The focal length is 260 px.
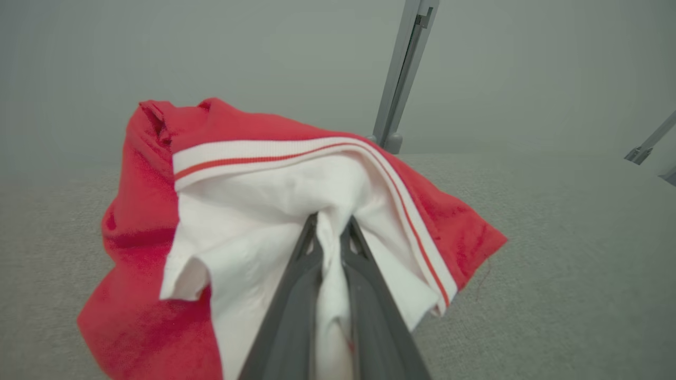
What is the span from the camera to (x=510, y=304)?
190mm

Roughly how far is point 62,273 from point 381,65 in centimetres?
55.3

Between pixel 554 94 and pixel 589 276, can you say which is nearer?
pixel 589 276

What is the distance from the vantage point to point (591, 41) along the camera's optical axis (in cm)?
59.4

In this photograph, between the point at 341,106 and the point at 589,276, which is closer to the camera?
the point at 589,276

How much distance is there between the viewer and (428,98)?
61.2 cm

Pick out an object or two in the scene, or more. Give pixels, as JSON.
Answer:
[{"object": "garment", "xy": [148, 211]}]

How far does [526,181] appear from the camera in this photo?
342 millimetres

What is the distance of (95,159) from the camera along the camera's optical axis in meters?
0.48

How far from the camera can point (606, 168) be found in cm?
44.2

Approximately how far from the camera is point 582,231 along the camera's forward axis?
0.899ft

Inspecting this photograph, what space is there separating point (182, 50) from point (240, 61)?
88 mm

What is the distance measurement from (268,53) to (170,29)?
0.15 meters

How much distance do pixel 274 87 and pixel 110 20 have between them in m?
0.26

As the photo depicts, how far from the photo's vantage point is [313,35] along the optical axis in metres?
0.45

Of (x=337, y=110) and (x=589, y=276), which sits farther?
(x=337, y=110)

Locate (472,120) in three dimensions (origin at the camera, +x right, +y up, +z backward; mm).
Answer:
(360, 223, -686)

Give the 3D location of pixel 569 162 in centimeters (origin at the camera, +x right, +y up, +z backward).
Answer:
(39.4, 7.0, -42.8)
